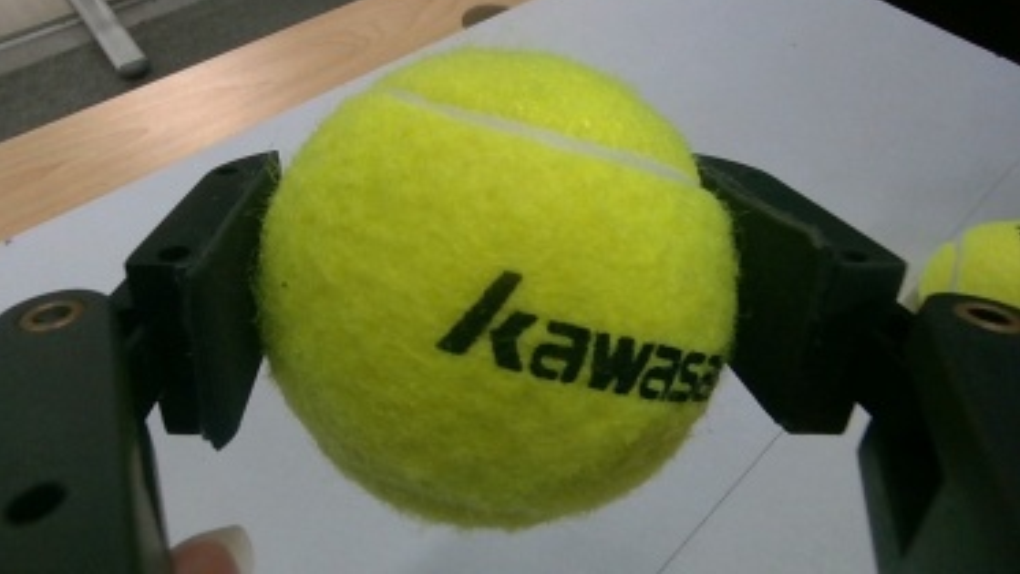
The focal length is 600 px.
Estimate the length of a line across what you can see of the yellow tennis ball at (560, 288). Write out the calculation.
Physical size ≈ 6.7 cm
Endpoints: (258, 288), (734, 288)
Size in the image = 734 - 258 = 476 px
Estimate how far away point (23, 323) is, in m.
0.071
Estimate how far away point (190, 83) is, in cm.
40.0
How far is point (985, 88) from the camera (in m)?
0.410
